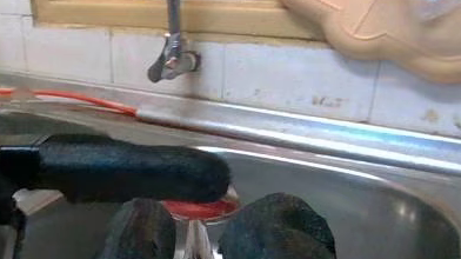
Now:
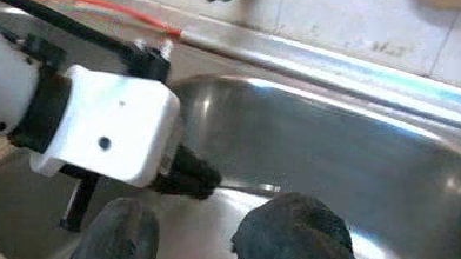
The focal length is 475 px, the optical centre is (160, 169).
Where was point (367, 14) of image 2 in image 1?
[301, 74]
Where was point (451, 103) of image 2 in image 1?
[392, 144]
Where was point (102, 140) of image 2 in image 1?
moved
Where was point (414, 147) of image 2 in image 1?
[363, 192]
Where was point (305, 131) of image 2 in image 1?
[262, 189]
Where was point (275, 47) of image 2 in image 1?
[224, 114]
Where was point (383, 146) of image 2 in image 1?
[336, 194]
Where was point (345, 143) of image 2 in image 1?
[300, 196]
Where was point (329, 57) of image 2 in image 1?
[275, 116]
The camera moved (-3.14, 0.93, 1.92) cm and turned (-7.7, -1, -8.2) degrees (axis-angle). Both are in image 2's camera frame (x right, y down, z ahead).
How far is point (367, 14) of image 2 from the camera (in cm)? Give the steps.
Same point in image 1: (301, 74)
Lens distortion: small
With the camera's turn undone = (301, 74) rotated by (7.7, 1, 8.2) degrees = (332, 28)
Disparity in x = 332 - 367 = -35 px
Pixels from centre = 332 - 160 = 172 px
Depth = (focal length * move right - pixels from centre * move ahead) / disparity = (475 * (-3.14) - 172 * 1.92) / (-35) = (-1491.5 - 330.24) / (-35) = -1821.74 / (-35) = 52.0 cm
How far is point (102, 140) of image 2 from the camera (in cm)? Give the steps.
Same point in image 1: it moved, so can't triangulate
Depth by eye ~ 22.4 cm
